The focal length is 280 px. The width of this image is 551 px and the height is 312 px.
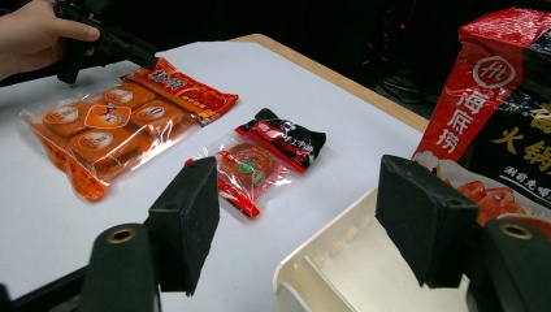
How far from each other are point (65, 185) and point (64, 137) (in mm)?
61

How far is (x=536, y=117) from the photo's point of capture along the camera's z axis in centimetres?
19.7

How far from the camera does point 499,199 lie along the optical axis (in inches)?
8.55

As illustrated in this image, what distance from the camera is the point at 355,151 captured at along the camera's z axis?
1.274 ft

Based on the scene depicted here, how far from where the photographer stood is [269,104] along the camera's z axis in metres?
0.457

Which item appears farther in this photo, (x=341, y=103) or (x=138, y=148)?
(x=341, y=103)

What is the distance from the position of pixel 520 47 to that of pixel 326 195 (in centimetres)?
21.2

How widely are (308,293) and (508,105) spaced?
0.205m

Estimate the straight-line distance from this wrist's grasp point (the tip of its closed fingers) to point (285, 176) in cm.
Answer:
22.8

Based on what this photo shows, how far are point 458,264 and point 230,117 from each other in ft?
1.253

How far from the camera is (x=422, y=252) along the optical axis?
0.074m

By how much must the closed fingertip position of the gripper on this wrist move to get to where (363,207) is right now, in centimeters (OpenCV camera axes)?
(7.5, 4.2, 15.7)

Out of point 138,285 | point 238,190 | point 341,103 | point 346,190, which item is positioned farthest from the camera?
point 341,103

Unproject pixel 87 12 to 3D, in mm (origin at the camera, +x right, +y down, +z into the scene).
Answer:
(-275, -211, 411)

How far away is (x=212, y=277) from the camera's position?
9.87 inches

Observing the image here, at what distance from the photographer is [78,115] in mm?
359

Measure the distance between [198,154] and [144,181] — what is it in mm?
71

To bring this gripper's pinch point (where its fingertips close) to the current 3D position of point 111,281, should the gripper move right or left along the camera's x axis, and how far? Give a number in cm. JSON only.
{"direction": "left", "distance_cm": 3.9}

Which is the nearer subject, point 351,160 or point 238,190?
point 238,190

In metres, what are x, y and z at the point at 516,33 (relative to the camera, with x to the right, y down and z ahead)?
(0.164, -0.084, 0.191)

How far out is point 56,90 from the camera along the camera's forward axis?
1.458ft

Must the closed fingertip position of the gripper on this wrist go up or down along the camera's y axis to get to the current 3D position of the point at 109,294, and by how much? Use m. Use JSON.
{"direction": "down", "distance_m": 0.017}

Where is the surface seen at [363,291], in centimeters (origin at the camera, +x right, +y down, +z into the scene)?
(7.8, 12.0, 24.9)

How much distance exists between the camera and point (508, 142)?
0.210m

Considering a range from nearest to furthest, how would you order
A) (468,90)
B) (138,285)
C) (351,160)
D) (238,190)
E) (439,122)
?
(138,285) → (468,90) → (439,122) → (238,190) → (351,160)

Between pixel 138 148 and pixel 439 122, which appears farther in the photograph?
pixel 138 148

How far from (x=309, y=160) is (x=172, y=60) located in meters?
0.368
